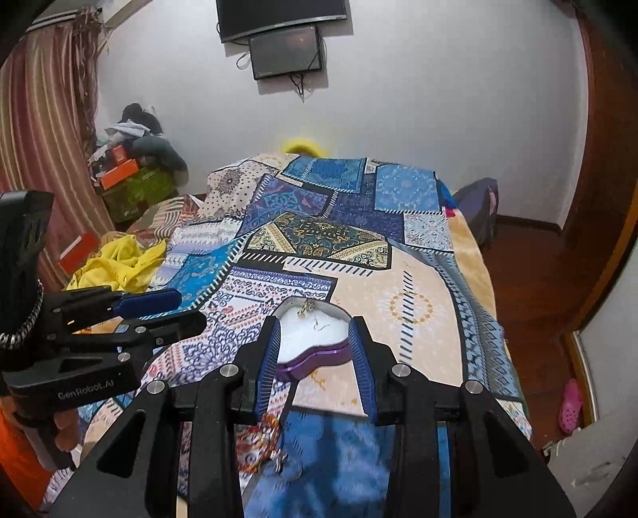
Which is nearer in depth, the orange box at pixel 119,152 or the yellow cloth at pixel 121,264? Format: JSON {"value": "yellow cloth"}
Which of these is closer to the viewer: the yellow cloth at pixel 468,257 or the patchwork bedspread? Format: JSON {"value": "patchwork bedspread"}
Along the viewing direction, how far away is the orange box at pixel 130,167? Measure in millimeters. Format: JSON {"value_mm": 1160}
